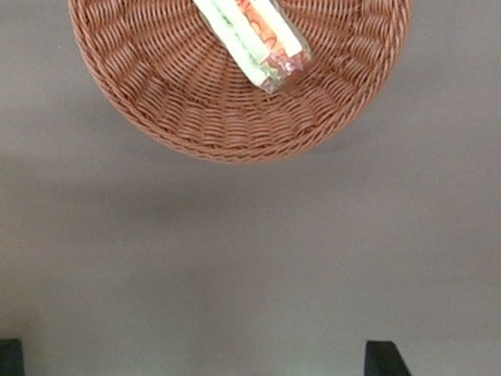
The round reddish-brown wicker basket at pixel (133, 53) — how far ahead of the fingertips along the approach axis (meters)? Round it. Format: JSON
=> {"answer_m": 0.41}
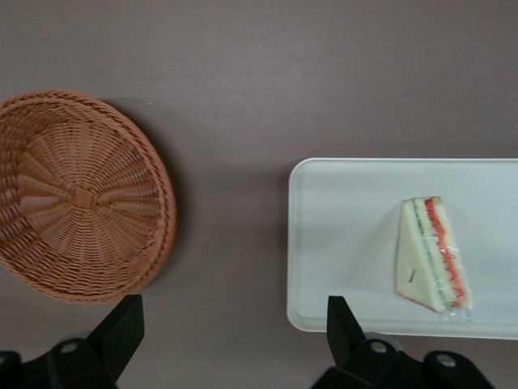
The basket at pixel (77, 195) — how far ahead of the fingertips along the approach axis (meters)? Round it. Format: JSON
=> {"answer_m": 0.30}
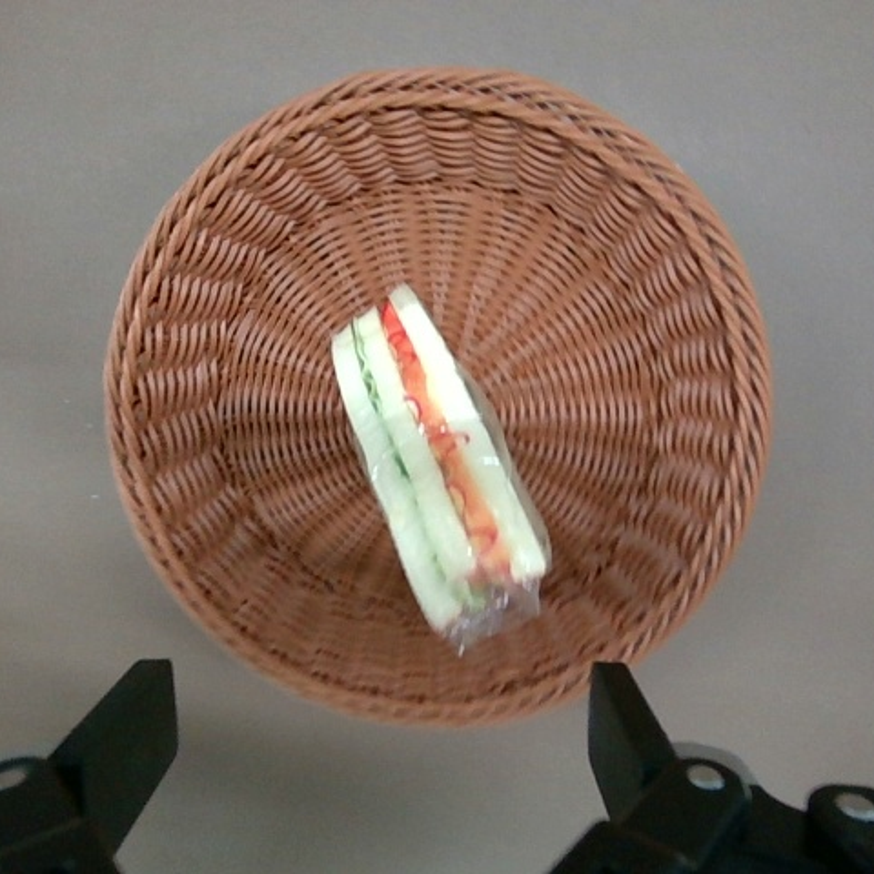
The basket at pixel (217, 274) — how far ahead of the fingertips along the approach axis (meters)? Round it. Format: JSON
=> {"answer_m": 0.18}
